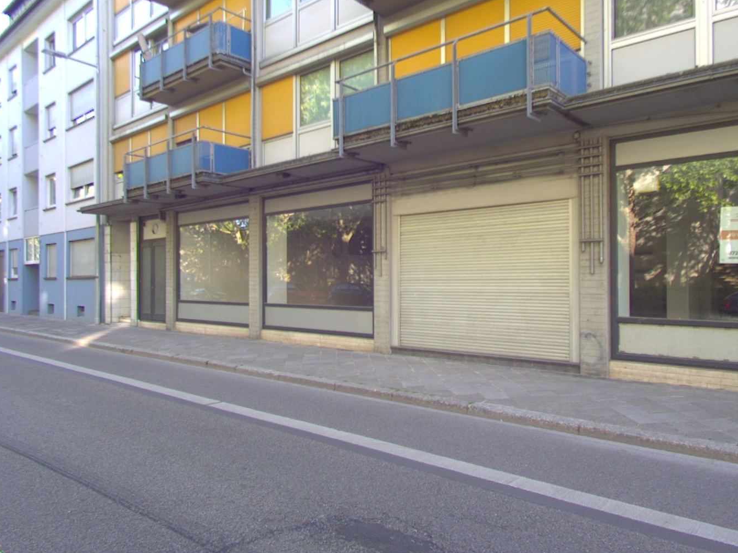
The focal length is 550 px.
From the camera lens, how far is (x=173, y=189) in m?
13.1

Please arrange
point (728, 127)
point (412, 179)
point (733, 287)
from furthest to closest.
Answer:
point (733, 287) → point (412, 179) → point (728, 127)

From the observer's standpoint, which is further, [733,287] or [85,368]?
[733,287]

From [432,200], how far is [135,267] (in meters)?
11.2

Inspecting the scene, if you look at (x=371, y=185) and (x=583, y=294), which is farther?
(x=371, y=185)

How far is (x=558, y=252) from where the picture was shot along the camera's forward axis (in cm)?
840

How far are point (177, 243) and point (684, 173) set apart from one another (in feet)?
41.6

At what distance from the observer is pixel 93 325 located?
18.4 metres

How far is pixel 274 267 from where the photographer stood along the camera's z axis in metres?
13.3

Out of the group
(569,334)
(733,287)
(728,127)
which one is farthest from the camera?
(733,287)

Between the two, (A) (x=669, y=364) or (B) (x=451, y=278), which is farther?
(B) (x=451, y=278)

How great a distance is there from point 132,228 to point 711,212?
16183 millimetres

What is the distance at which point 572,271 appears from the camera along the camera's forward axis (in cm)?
825

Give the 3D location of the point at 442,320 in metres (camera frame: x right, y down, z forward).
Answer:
(1.31, 0.76, 9.78)

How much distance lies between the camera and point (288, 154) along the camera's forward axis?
41.2 ft

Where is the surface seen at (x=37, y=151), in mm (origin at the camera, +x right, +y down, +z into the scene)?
(-14219, -5206, 23313)

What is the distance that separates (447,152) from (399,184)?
46.2 inches

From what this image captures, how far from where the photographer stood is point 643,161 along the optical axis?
24.9ft

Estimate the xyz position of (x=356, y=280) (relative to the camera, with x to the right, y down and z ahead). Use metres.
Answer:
(-0.48, 0.15, 21.60)

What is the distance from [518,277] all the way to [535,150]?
195 centimetres

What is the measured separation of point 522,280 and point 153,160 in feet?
31.7

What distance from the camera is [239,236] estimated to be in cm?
1738

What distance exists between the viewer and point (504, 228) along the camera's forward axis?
8.97 metres
